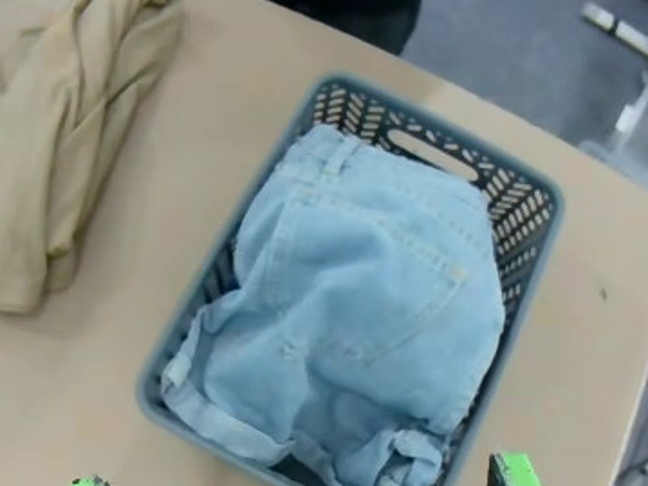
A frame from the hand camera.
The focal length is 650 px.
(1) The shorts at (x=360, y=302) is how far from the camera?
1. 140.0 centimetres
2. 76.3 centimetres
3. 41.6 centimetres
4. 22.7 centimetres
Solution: 3
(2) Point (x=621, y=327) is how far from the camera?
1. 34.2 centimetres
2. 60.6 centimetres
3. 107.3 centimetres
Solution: 2
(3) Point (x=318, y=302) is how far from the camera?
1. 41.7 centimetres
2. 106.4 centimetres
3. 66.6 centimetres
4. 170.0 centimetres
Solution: 1
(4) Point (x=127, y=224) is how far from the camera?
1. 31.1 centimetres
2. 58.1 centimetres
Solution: 2
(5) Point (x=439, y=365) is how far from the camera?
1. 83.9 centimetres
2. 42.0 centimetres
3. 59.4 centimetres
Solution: 2
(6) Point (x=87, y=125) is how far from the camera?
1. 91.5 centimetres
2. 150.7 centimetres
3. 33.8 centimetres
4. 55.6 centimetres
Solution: 4
